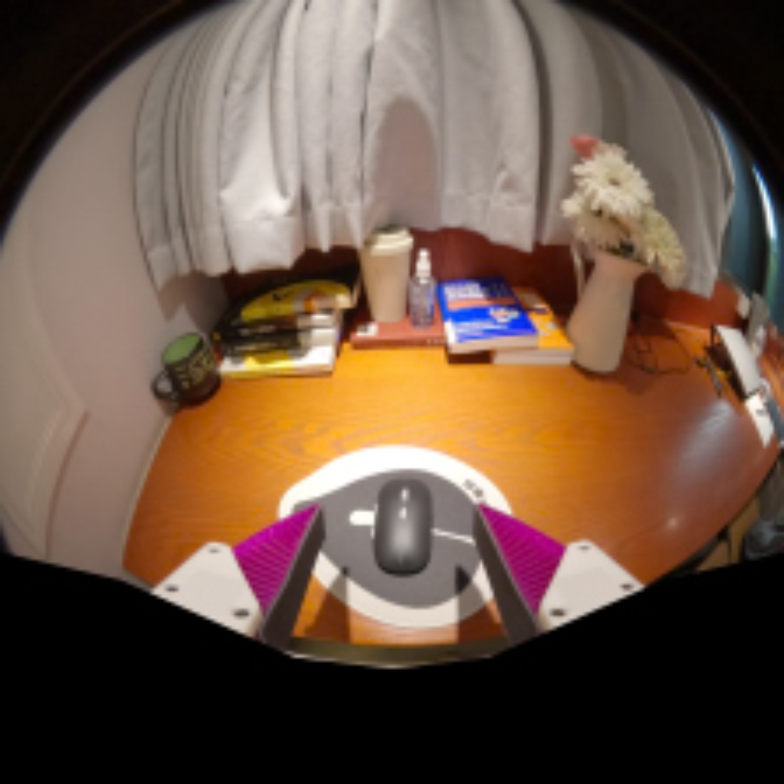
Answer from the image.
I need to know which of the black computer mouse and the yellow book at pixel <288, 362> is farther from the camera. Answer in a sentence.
The yellow book is deeper.
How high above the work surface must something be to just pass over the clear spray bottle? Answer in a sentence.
It reaches 5.9 in.
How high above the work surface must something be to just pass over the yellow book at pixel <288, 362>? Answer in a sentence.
Its top is 1.1 in up.
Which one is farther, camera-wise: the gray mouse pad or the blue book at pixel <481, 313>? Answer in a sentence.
The blue book is further away.
